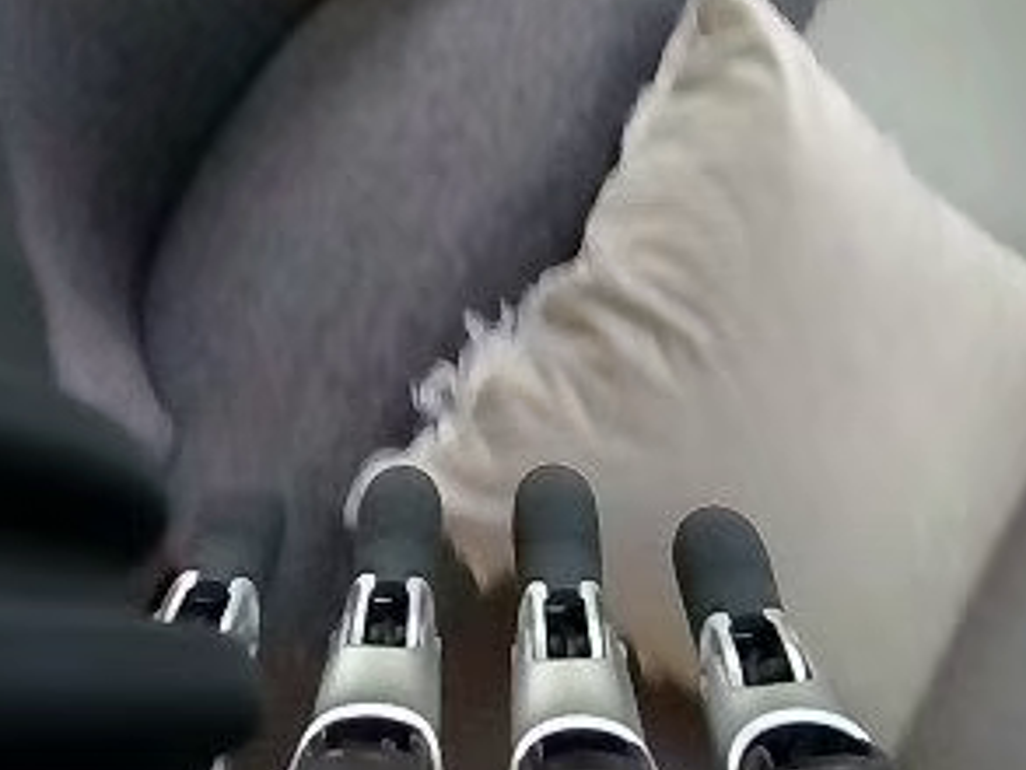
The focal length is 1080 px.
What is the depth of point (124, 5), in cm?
117.0
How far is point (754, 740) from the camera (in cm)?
10.8
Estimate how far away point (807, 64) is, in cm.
69.2
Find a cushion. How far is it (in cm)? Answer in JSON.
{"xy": [779, 334], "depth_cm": 64.4}
